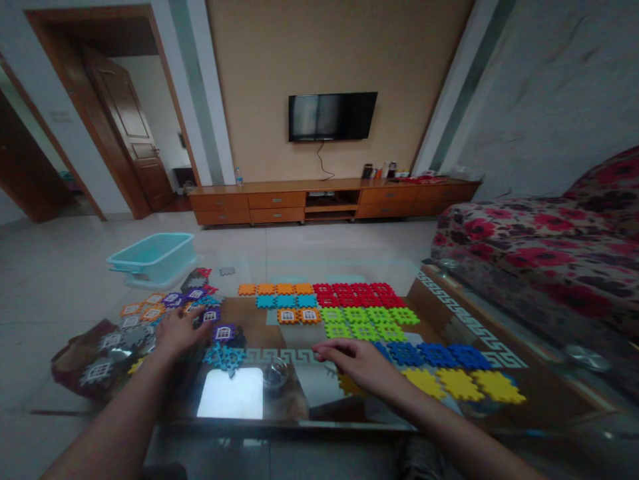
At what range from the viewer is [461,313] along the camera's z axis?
2.020ft

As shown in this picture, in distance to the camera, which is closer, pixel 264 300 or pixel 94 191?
pixel 264 300

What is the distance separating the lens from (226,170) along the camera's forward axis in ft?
6.086

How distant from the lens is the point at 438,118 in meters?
2.011

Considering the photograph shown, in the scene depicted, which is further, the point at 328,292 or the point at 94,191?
the point at 94,191

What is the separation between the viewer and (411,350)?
1.584ft

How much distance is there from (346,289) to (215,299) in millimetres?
384

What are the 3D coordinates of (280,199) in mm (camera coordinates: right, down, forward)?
(-354, -476, 1815)

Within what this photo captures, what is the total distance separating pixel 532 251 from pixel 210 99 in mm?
2295

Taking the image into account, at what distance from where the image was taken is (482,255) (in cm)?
115.3

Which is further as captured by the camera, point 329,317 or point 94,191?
point 94,191

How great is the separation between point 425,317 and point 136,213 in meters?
3.069

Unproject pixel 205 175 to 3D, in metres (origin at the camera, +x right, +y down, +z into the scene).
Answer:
(-1.167, -0.878, 1.904)

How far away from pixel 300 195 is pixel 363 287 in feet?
4.580

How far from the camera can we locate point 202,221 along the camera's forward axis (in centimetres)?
190.9

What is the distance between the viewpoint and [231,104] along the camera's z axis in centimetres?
155.8

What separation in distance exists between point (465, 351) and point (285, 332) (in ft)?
1.477

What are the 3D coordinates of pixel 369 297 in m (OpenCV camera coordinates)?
(0.130, 0.210, 0.618)

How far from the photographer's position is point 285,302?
1.846 feet

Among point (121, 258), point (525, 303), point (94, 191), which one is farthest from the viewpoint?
point (94, 191)

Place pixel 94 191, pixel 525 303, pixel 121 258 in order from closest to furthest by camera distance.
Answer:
1. pixel 121 258
2. pixel 525 303
3. pixel 94 191

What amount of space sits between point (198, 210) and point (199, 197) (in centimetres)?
17.1

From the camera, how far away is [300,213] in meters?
1.949
